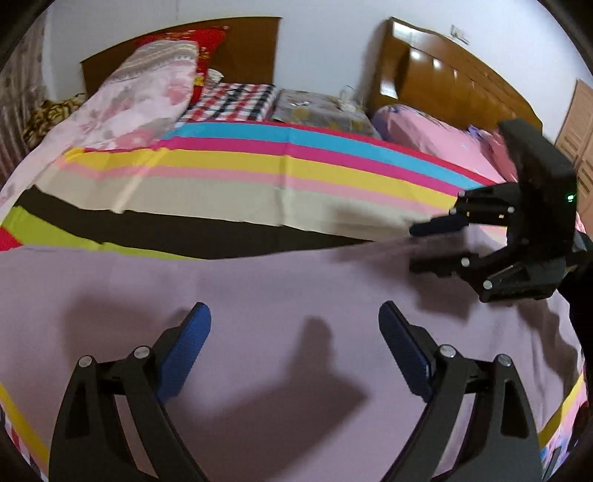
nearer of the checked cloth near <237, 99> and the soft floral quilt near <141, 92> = soft floral quilt
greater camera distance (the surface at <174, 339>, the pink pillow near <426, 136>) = pink pillow near <426, 136>
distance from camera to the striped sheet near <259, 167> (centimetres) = 27.2
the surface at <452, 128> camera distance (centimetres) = 107.2
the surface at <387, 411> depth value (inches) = 4.3
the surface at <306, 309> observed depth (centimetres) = 14.8
